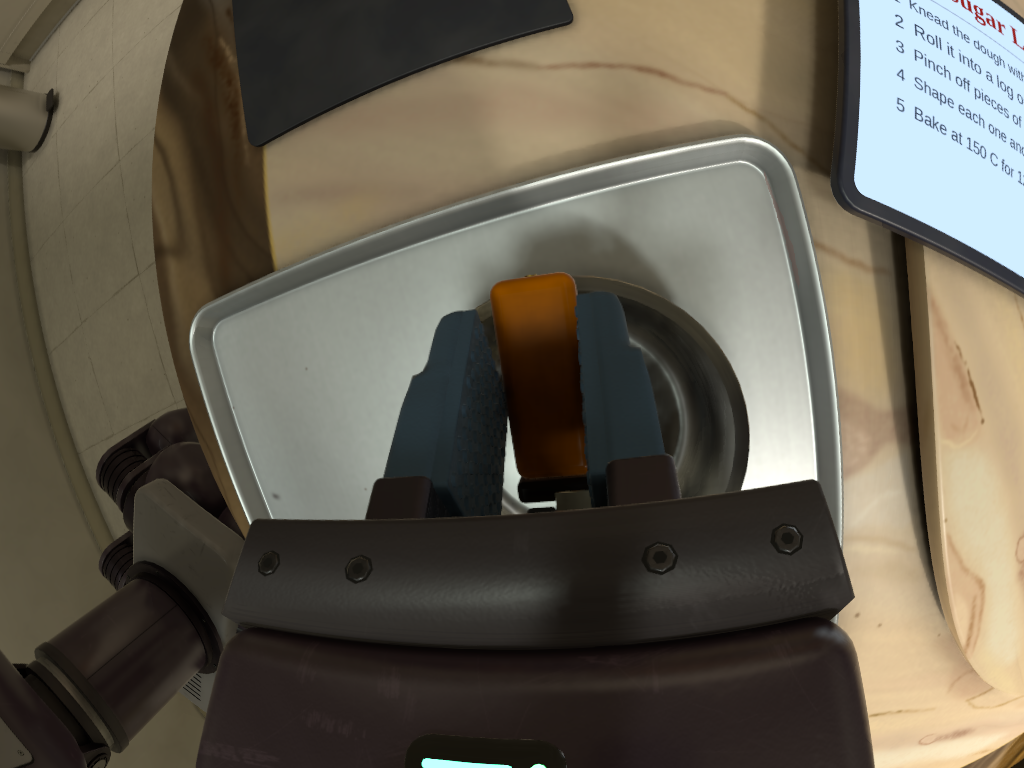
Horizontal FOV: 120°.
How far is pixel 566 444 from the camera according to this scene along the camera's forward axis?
0.449 feet

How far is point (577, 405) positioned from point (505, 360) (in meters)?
0.024

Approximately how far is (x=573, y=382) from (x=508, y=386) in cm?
1.8

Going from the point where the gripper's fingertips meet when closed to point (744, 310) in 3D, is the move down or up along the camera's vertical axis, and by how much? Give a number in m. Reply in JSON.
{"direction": "up", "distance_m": 0.024}

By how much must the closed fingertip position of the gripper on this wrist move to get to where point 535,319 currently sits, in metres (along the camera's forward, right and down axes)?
(0.001, -0.001, -0.010)

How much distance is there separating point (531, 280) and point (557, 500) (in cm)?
6.4

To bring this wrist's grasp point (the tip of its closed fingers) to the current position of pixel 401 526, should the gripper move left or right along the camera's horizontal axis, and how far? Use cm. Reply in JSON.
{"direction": "left", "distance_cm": 2.4}

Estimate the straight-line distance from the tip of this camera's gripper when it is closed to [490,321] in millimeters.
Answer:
59

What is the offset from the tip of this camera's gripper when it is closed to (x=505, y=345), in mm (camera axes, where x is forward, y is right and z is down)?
(4, -9, -3)

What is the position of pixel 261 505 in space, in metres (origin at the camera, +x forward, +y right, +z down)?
(0.250, -0.145, 0.070)

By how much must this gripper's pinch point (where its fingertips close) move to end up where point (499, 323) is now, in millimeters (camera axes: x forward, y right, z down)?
(3, -11, -9)

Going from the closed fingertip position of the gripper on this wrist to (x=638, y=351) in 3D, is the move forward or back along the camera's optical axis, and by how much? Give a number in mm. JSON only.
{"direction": "back", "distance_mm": 34}

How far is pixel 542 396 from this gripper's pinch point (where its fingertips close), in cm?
1.2

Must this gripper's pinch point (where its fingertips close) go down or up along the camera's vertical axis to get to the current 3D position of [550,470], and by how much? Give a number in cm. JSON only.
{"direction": "down", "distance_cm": 3.2}

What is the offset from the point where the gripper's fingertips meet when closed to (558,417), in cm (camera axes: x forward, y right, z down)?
(0.5, 0.6, 1.7)

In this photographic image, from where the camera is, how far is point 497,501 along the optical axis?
0.115 m

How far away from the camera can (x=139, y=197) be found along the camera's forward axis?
1.063m

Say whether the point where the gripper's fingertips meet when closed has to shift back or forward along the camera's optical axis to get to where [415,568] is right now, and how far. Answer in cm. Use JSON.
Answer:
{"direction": "back", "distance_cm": 6.6}

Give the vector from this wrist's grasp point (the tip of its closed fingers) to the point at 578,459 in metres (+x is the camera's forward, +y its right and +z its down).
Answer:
(0.006, 0.012, 0.029)

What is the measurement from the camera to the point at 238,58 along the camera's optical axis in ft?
0.659
